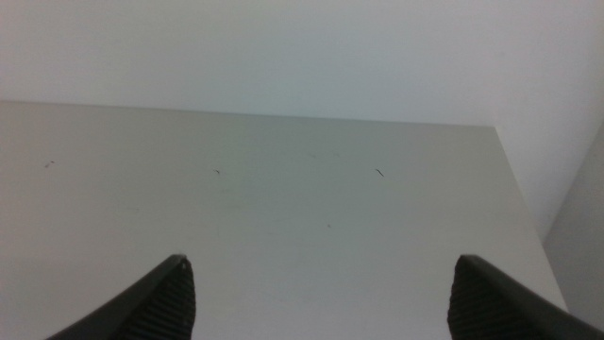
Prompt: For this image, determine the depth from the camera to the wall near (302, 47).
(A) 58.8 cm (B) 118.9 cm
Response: A

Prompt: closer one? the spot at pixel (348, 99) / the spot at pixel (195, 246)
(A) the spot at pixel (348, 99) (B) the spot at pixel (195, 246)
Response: B

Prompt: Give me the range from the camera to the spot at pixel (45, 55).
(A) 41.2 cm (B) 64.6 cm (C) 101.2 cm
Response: B

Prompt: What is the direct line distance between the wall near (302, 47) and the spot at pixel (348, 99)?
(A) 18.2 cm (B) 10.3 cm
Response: B

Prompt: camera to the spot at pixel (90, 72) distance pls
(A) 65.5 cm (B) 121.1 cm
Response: A

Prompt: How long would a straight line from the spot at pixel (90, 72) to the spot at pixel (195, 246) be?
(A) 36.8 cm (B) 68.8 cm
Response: A

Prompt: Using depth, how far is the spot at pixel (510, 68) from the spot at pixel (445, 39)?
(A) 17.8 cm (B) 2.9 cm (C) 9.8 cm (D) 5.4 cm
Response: C

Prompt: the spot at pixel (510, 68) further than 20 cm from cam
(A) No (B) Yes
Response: B

